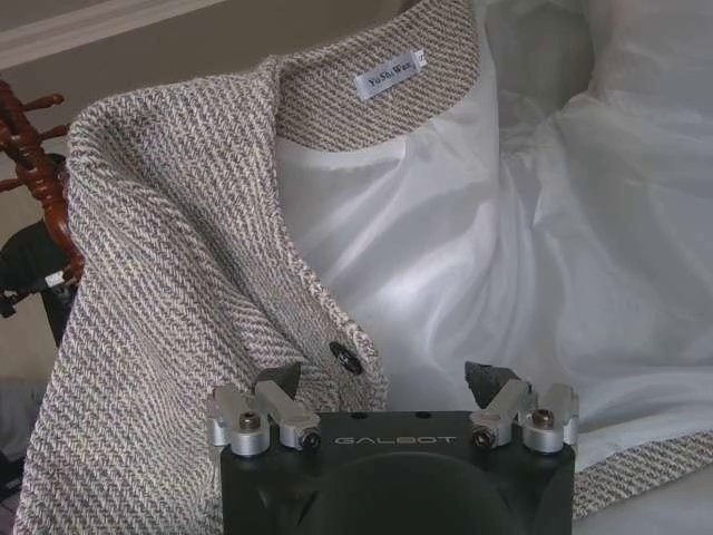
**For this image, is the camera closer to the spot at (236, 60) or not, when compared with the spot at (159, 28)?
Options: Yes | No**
No

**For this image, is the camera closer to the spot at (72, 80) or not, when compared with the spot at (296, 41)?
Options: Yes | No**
Yes

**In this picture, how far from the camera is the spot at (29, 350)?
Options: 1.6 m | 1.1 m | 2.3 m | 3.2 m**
3.2 m

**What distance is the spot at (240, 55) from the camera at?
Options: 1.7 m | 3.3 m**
3.3 m

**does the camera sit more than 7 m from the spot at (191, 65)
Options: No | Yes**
No

